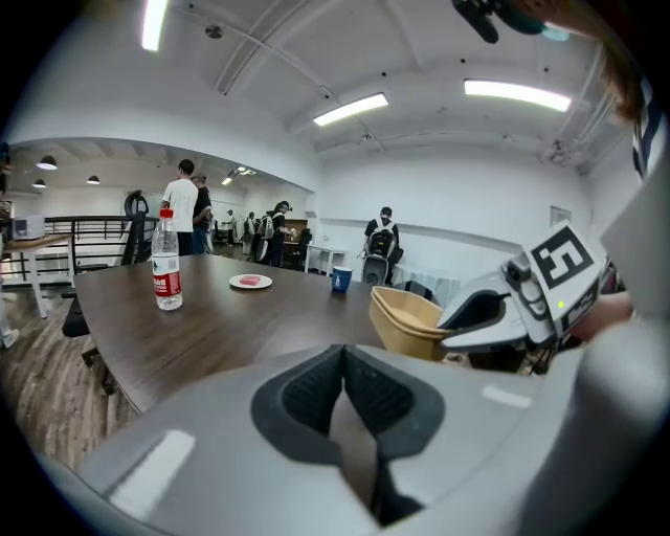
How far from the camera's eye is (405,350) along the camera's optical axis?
184 millimetres

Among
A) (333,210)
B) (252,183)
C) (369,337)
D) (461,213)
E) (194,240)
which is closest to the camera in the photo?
(369,337)

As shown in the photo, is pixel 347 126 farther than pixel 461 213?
Yes

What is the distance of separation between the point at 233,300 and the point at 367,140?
393.0cm

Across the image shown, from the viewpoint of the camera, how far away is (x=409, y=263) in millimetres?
2958

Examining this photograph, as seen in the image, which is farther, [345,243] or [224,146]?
[345,243]

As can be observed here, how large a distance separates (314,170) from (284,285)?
4323 mm

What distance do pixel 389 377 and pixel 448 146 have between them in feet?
12.783

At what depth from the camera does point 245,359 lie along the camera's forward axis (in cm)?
21.6

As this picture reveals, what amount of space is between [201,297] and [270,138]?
384.5cm

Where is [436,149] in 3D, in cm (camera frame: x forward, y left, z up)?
(240.4, -193.7, 236.0)

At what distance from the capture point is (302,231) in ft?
13.844

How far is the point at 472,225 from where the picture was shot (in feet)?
7.222

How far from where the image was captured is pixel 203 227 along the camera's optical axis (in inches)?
77.09

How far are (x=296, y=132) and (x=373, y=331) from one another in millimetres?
4394

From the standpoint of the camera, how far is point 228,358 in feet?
0.679

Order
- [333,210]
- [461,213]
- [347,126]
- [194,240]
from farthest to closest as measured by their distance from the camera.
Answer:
[333,210]
[347,126]
[461,213]
[194,240]

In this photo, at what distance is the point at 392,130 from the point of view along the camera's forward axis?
2.453 meters

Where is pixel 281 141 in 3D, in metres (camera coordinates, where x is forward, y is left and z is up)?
(2.895, 1.298, 2.847)

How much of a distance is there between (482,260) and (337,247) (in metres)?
3.125

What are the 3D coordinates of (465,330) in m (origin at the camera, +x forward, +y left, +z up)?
(0.149, -0.149, -0.074)

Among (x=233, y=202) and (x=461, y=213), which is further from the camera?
(x=233, y=202)

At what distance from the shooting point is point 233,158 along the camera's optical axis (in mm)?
2277
